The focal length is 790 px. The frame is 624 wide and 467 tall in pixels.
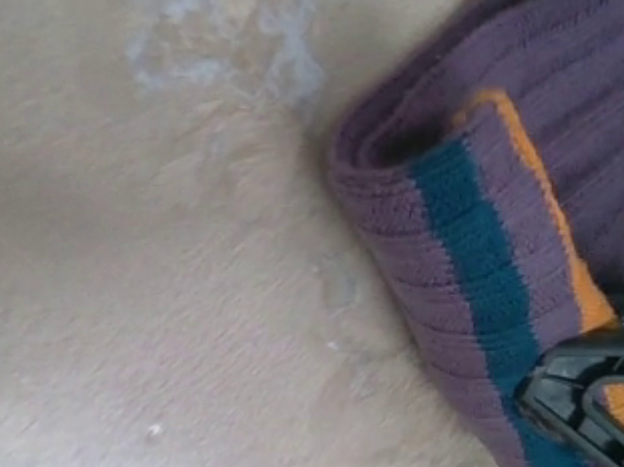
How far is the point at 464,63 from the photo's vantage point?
0.160m

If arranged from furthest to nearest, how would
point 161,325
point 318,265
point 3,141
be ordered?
point 318,265, point 161,325, point 3,141

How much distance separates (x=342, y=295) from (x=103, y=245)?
2.19 inches

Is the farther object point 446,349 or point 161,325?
point 446,349

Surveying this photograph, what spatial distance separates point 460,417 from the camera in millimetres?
194

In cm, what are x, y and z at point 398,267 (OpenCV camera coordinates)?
(1.6, 0.7, 15.5)

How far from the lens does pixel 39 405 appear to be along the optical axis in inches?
5.00

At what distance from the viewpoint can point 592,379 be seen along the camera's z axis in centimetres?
16.6

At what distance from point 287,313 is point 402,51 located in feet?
0.195

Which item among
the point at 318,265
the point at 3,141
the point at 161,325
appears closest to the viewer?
the point at 3,141

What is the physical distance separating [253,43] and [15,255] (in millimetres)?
58

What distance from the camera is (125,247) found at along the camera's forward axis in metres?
0.134

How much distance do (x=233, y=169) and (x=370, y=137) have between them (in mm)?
27

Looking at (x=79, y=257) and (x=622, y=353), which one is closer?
(x=79, y=257)

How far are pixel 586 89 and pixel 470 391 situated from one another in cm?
7.0

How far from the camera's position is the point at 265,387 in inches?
6.15

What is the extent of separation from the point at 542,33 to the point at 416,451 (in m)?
0.097

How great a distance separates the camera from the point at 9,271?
0.122 meters

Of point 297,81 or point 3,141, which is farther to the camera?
point 297,81

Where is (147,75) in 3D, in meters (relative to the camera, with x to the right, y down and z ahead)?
(-0.028, -0.027, 0.133)

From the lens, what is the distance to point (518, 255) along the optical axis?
149 millimetres

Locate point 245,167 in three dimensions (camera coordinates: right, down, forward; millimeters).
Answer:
(-13, -12, 148)

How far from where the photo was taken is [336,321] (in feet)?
0.544
